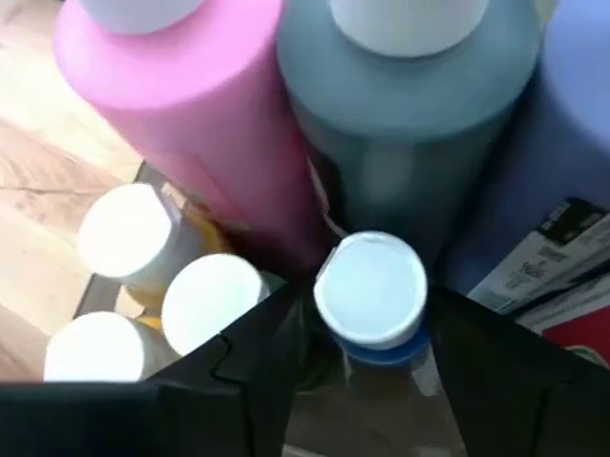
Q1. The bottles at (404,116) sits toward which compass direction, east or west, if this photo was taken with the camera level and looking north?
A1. east

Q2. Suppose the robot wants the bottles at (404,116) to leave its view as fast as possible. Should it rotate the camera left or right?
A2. left

